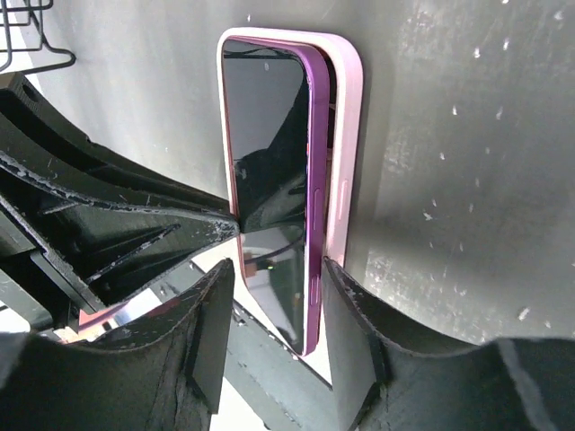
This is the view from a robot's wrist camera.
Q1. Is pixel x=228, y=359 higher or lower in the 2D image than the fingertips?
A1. lower

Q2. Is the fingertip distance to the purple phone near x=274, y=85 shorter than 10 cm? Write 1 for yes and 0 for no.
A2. 1

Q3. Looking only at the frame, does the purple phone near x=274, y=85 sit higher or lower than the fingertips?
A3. higher

